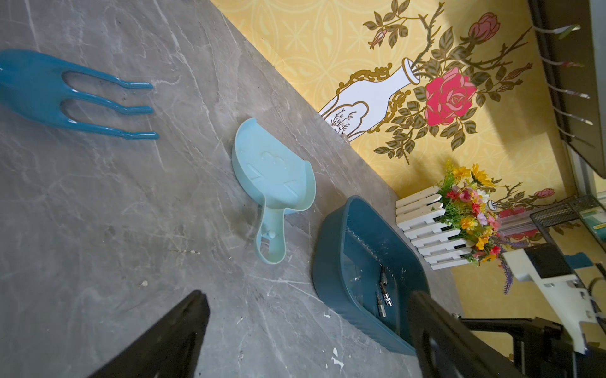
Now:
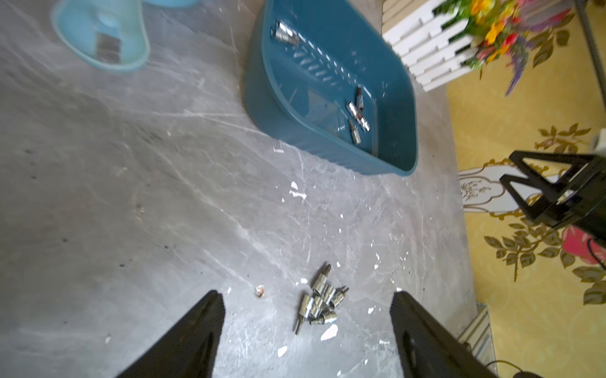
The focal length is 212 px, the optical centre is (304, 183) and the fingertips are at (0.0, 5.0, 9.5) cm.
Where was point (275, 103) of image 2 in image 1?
[341, 285]
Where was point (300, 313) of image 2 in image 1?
out of view
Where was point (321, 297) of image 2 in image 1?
out of view
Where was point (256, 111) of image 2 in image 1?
[322, 285]
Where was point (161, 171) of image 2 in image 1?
[258, 324]
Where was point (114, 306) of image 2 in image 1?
out of view
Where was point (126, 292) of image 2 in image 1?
out of view
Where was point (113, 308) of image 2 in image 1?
out of view
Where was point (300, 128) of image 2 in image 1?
[351, 305]
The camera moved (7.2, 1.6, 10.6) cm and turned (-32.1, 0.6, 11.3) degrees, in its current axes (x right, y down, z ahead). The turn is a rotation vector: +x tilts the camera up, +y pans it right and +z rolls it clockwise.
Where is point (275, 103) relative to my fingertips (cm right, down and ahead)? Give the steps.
Same point in image 1: (341, 285)
Lens distortion: small
Corrected for the turn = (341, 285) rotated by (32.1, -0.6, -11.3) degrees = (342, 152)
Disparity in x = 342 - 275 = 67 px
Pixels from centre = 342 - 304 = 38 px
Depth = (focal length · move right - pixels from centre · move ahead) / disparity = (212 · 7.2 - 38 · 10.6) / 67 = (1526.4 - 402.8) / 67 = 1123.6 / 67 = 16.8 cm
Right of the camera ≈ -2.4 cm
Down from the camera ≈ -6.0 cm
Offset = (right, down, depth) - fingertips = (-2.4, -6.0, 16.8) - (0.0, 5.0, 9.5) = (-2.4, -11.0, 7.3) cm
Between the fingers? no
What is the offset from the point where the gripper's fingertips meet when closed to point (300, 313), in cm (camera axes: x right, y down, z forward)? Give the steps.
Same point in image 1: out of view, so can't triangulate
Depth ≈ 21.5 cm
Right of the camera ≈ -0.5 cm
Down from the camera ≈ 12.4 cm
Offset = (right, down, depth) - fingertips = (-0.5, 12.4, 21.5) - (0.0, 5.0, 9.5) = (-0.5, 7.4, 12.0) cm
Between the fingers? no
